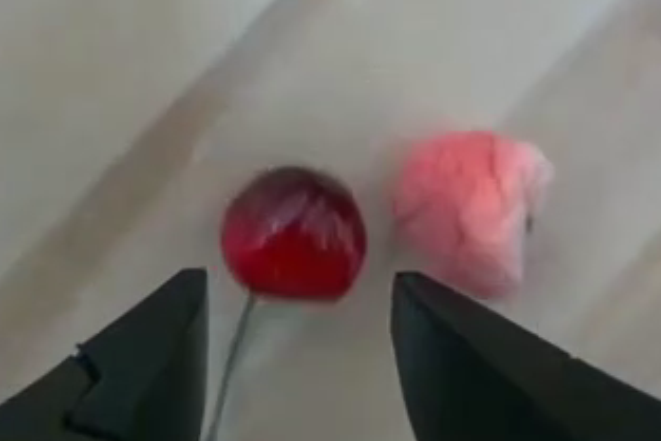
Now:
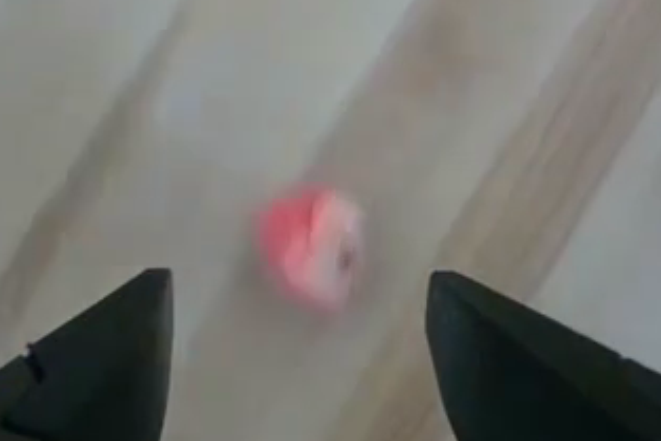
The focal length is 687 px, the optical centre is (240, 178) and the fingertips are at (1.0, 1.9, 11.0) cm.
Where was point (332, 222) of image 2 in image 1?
[526, 177]
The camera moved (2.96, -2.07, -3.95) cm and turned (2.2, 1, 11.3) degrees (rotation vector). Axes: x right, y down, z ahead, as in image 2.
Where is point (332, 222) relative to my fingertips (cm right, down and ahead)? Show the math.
Same point in image 1: (526, 177)
Lens distortion: small
Without the rotation = (526, 177) rotated by (-2.2, -1, -11.3) degrees = (509, 149)
Shift in x = 509 - 332 = 177 px
Pixels from centre = 509 - 240 = 269 px
Depth = (focal length * move right - pixels from centre * move ahead) / shift = (687 * 2.96 - 269 * (-3.95)) / 177 = (2033.52 - (-1062.55)) / 177 = 3096.07 / 177 = 17.5 cm
Right of the camera = (x - centre x) * depth / focal length = (332 - 240) * 17.5 / 687 = 2.3 cm
Down from the camera = (y - centre y) * depth / focal length = (222 - 178) * 17.5 / 687 = 1.1 cm
Offset = (right, down, depth) - fingertips = (2.3, 1.1, 17.5) - (1.0, 1.9, 11.0) = (1.3, -0.8, 6.5) cm
Would the fingertips close on that exact spot? no
